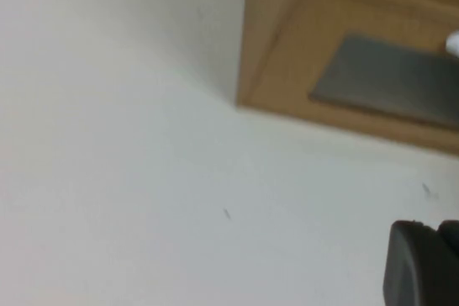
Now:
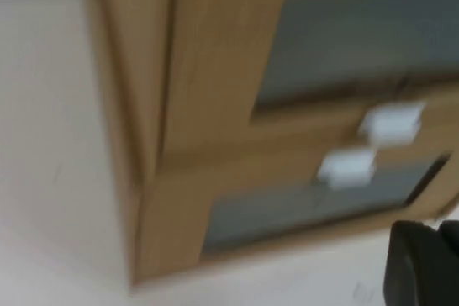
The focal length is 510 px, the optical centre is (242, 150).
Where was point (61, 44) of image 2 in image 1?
out of view
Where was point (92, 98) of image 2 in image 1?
out of view
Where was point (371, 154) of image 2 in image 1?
out of view
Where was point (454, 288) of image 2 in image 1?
on the gripper
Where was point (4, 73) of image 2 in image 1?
out of view
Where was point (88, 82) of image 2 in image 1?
out of view
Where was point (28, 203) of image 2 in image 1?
[171, 26]
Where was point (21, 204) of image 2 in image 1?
[166, 25]
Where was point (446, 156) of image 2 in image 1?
out of view
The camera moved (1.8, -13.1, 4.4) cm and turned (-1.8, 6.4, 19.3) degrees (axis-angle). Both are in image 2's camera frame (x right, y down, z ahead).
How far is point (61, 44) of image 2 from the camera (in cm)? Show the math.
Match in image 1: out of view, so can't triangulate
Depth: about 51.1 cm
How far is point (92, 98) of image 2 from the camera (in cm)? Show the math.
Match in image 1: out of view, so can't triangulate
Depth: about 47.4 cm
